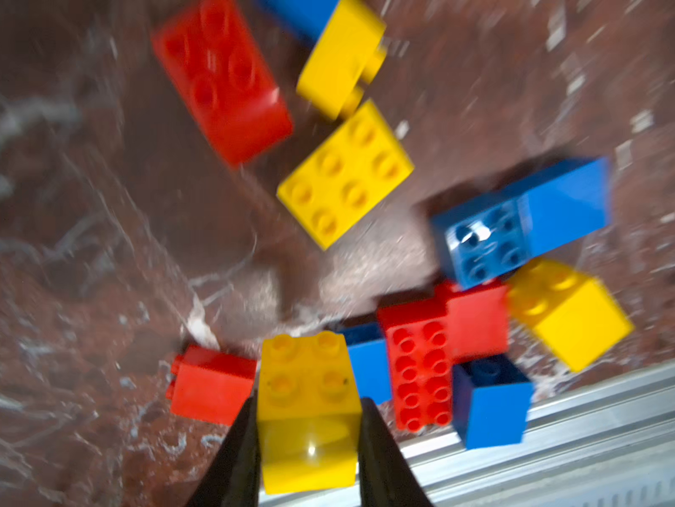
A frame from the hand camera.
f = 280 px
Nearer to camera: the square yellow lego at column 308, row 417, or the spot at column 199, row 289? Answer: The closer one is the square yellow lego at column 308, row 417.
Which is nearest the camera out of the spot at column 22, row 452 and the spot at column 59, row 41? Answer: The closer one is the spot at column 59, row 41.
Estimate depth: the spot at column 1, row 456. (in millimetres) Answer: Approximately 154 mm.
